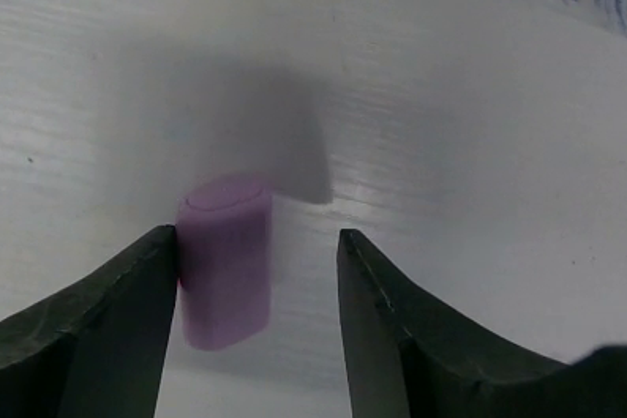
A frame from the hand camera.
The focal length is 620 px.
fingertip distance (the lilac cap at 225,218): 1.4 centimeters
